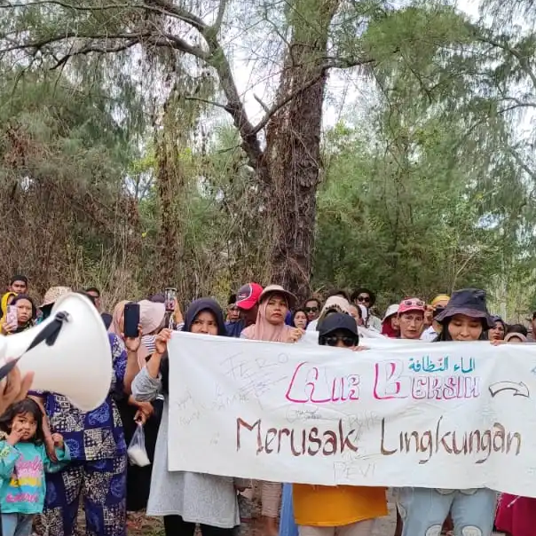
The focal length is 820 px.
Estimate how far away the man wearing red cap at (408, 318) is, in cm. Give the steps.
Edges: (410, 297), (410, 339)
Physical span ≈ 33.8 cm
Apparent span = 339 - 297 = 42 px
Depth = focal length × physical span / apparent span = 820 × 33.8 / 42 = 659.9 cm
